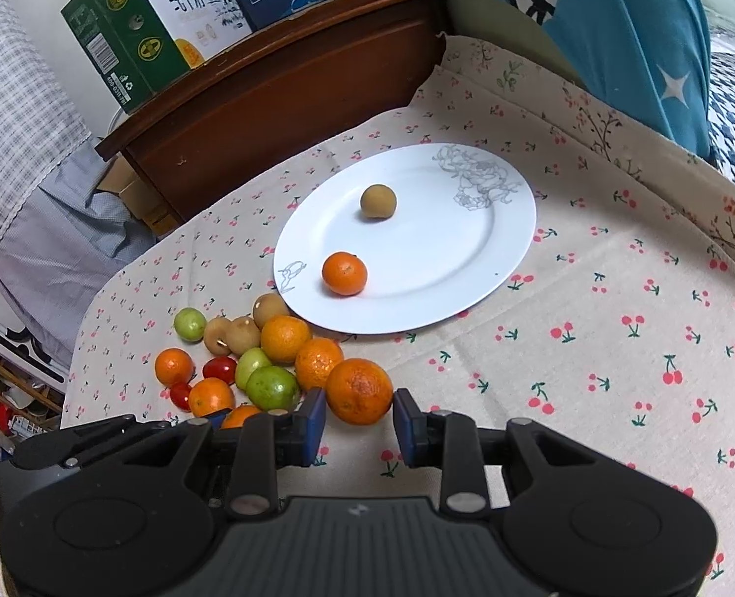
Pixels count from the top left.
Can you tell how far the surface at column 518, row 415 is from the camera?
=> 0.166 m.
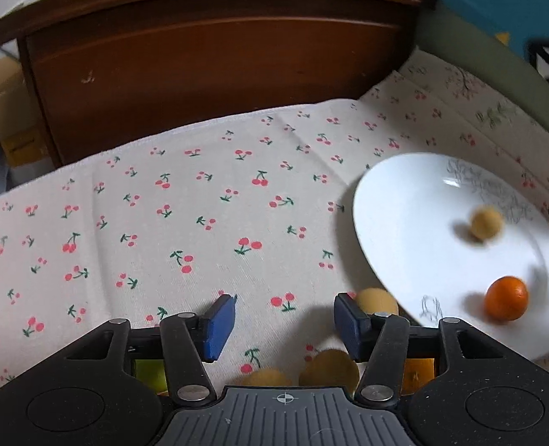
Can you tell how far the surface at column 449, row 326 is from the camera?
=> 0.085 m.
